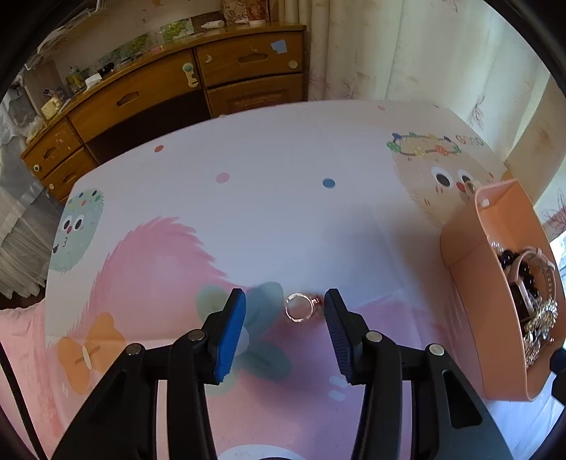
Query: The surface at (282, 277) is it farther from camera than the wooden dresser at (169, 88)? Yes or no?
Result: No.
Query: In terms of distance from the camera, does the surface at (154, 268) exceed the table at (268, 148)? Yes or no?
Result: No.
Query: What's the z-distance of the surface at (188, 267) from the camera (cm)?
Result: Looks like 14.2 cm.
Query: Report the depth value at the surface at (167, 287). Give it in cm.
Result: I'd say 13.5 cm.
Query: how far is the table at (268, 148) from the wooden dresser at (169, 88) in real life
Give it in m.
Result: Around 0.585 m, point to point.
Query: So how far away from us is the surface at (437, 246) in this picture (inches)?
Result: Roughly 5.5 in.
